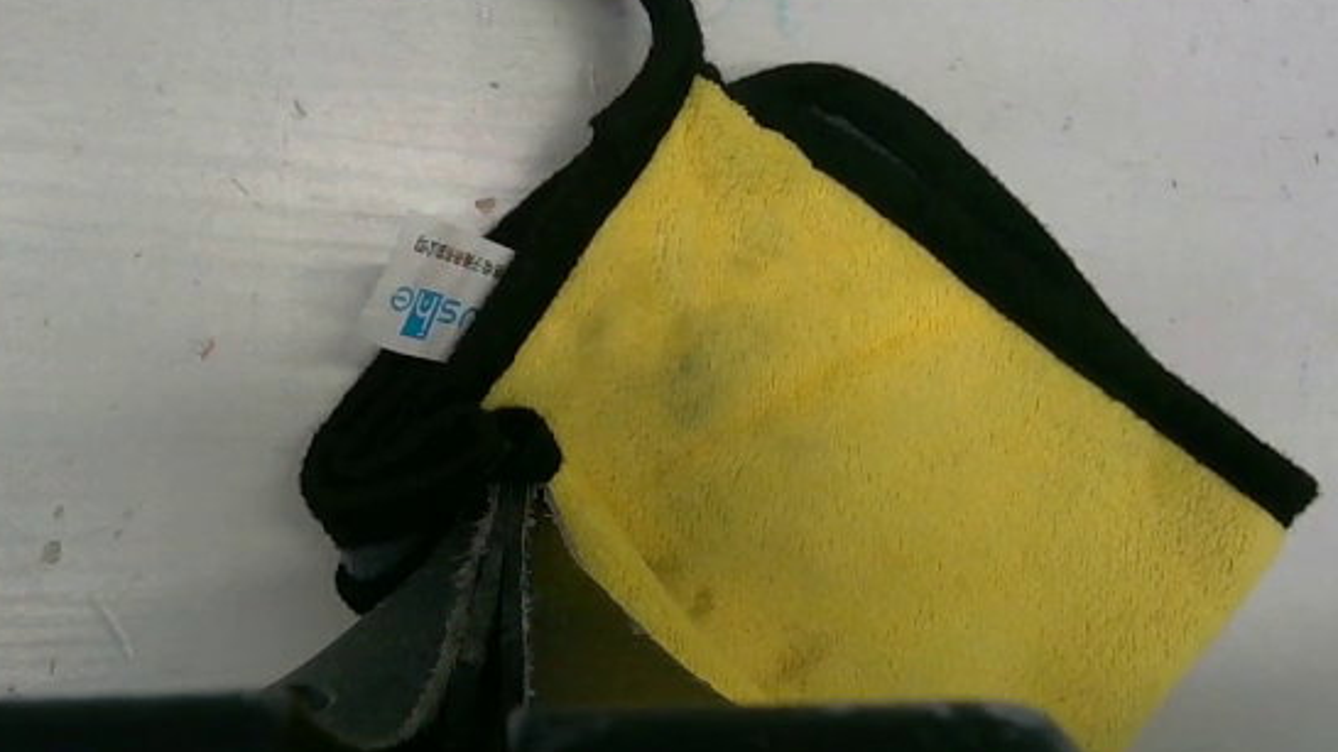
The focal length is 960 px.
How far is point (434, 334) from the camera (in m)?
0.15
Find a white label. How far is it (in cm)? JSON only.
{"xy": [442, 273], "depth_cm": 14.7}
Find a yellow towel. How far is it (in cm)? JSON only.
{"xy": [873, 459], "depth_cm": 16.9}
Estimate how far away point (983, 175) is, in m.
0.18
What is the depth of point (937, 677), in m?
0.17
